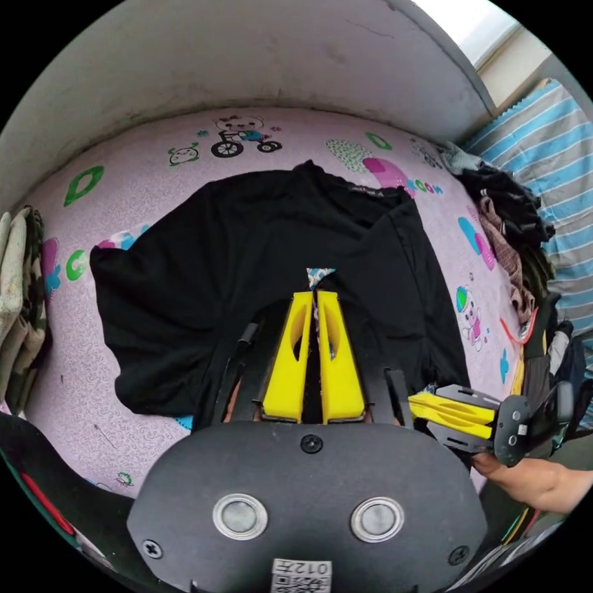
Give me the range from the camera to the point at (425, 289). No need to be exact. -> 28 centimetres
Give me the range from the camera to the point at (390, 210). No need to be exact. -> 31 centimetres
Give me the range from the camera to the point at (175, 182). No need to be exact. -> 23 centimetres
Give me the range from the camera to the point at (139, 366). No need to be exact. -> 15 centimetres
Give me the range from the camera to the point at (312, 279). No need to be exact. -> 23 centimetres
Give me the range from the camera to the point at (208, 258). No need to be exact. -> 20 centimetres
